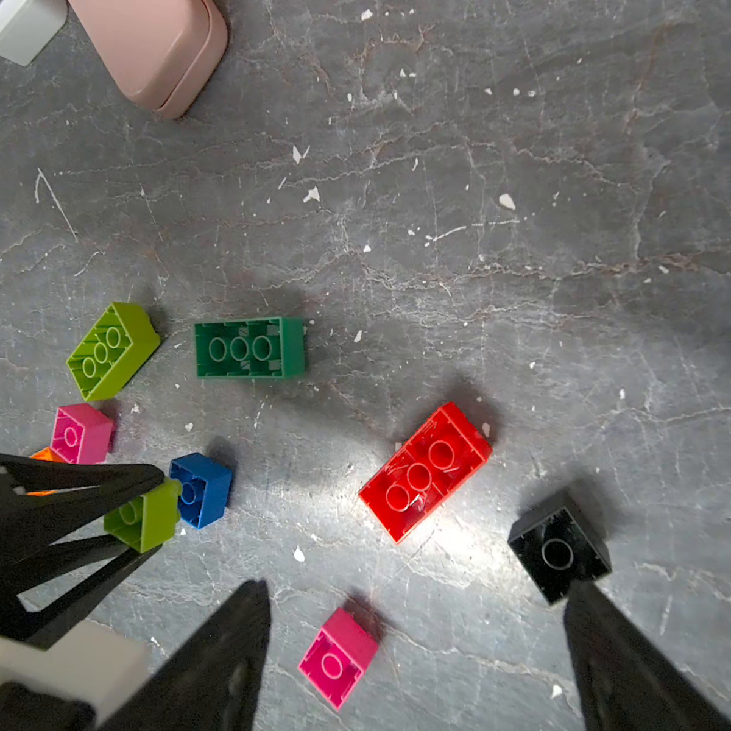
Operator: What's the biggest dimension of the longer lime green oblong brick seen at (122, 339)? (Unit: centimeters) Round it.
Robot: 7 centimeters.
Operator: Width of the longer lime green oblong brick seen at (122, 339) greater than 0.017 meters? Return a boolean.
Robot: True
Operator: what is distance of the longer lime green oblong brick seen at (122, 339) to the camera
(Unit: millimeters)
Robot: 274 millimeters.
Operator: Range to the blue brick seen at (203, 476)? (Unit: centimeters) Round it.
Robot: 25 centimeters.
